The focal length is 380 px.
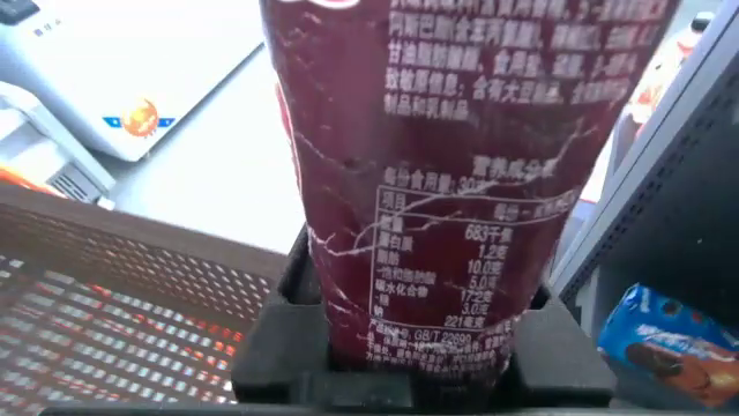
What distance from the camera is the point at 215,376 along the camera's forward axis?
0.269 metres

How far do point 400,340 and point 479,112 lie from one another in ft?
0.134

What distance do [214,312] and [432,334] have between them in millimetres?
262

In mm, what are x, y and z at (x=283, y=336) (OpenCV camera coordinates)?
(-17, 24, 74)

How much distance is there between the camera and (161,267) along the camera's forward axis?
264mm

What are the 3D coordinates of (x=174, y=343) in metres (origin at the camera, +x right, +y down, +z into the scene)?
(-0.148, 0.098, 0.285)

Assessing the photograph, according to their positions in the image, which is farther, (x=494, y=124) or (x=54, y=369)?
(x=54, y=369)

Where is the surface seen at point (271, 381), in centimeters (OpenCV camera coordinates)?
(-1.7, 2.9, 6.5)

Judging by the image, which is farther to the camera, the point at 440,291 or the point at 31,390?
the point at 31,390

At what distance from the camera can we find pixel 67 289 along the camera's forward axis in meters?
0.317

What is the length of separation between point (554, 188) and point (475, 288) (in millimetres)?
20

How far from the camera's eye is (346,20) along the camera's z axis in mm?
43

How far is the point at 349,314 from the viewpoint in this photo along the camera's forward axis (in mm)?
66

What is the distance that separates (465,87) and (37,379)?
373 mm

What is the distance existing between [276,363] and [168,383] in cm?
25.6

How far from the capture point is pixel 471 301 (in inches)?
2.45

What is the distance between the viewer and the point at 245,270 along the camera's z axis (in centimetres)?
22.8

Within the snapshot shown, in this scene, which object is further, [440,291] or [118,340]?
[118,340]

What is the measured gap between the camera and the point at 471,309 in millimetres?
63

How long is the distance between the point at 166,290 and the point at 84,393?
8.8 cm

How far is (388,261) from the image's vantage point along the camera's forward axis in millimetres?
60
